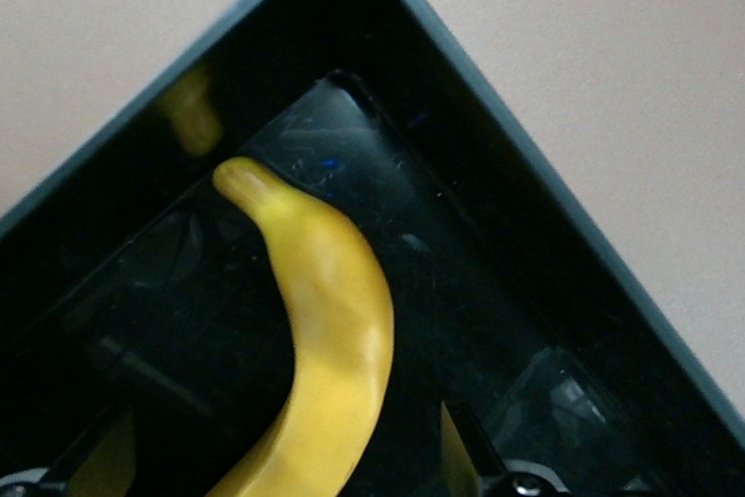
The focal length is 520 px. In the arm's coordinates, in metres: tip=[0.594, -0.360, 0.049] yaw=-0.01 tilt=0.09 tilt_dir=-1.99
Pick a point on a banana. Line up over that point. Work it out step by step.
Banana: pixel (333, 320)
Going straight down, the gripper lands at: (297, 378)
Offset right in the image ≈ 0.013 m
Offset up in the image ≈ 0.021 m
Image right, in the arm's axes = (cos(yaw), sin(yaw)) = (cos(-0.01), sin(-0.01)) = (1.000, -0.010)
Image up, in the arm's axes = (-sin(yaw), cos(yaw)) = (0.010, 1.000)
Move = offset right * image right + offset up * image up = 0.013 * (1.000, -0.010) + 0.021 * (0.010, 1.000) = (0.013, 0.021) m
Target = tip + move = (0.594, -0.360) + (0.013, 0.021) = (0.607, -0.339) m
Distance to move = sqrt(0.013^2 + 0.021^2) = 0.025 m
Already lined up (within 0.02 m)? 0.025 >= 0.02, so no
